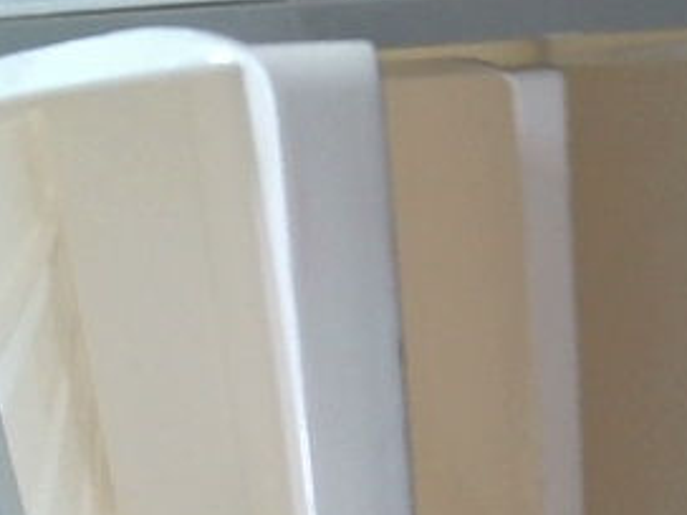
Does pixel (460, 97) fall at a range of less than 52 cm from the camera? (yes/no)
yes

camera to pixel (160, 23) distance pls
The distance between the lens and pixel (160, 23) is 18.6 cm.

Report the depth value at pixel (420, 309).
Measured from the camera, pixel (420, 309) is 26.9 cm away.

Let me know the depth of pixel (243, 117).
From the lens, pixel (243, 117) is about 29.0 cm away.

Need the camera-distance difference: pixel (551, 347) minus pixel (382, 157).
From the viewpoint, pixel (551, 347) is farther than pixel (382, 157) by approximately 11.7 cm.

